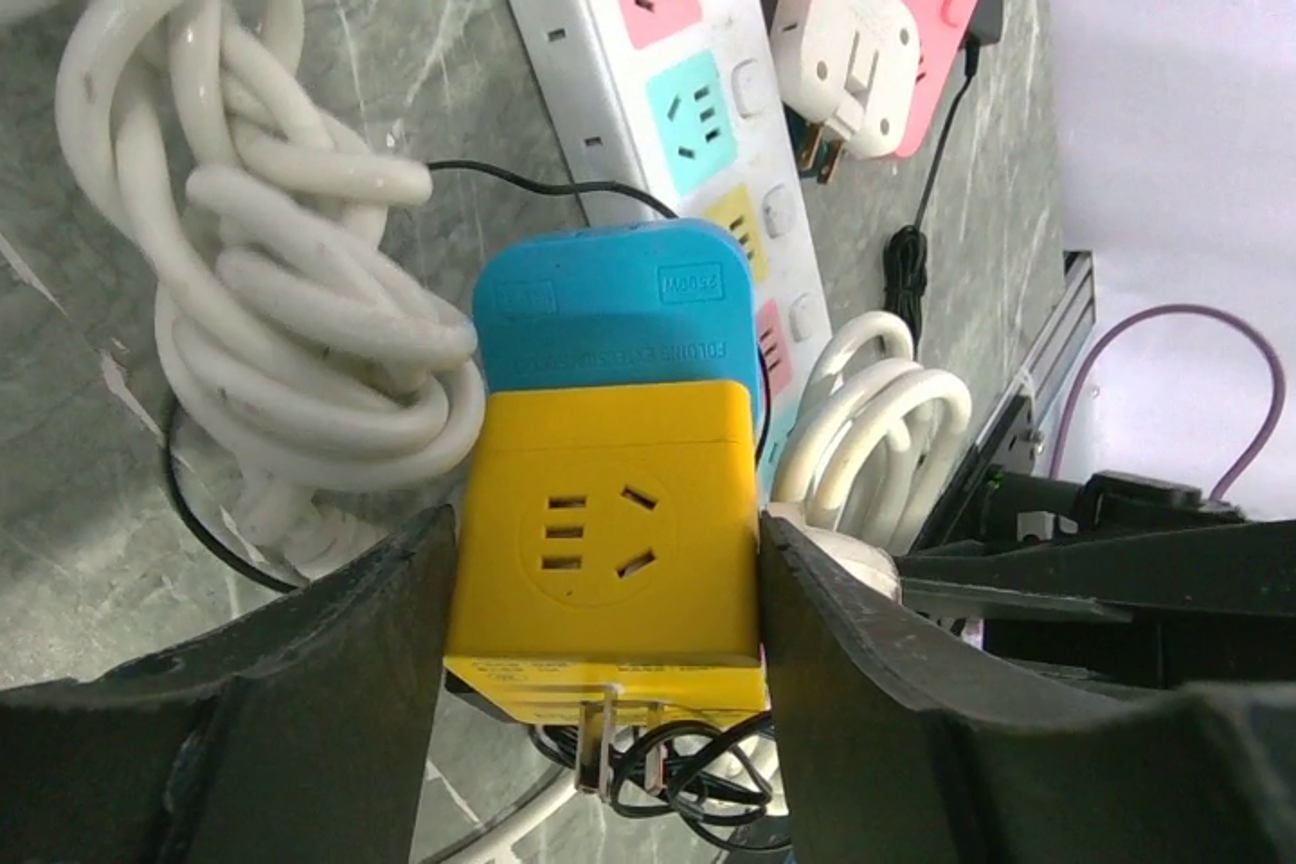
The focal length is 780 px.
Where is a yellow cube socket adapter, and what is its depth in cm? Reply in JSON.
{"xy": [603, 589], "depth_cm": 12.8}
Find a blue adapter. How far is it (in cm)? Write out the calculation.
Position in the image: (609, 305)
Edge pixels: (473, 291), (752, 323)
Size in the image = sqrt((752 - 473)^2 + (323 - 291)^2) = 281 px
Actual size ≈ 6.0 cm
Distance from the camera = focal length * actual size / size in the image = 780 * 6.0 / 281 = 16.7 cm
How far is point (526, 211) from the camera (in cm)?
22.9
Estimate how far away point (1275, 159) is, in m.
0.55
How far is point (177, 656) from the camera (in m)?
0.08
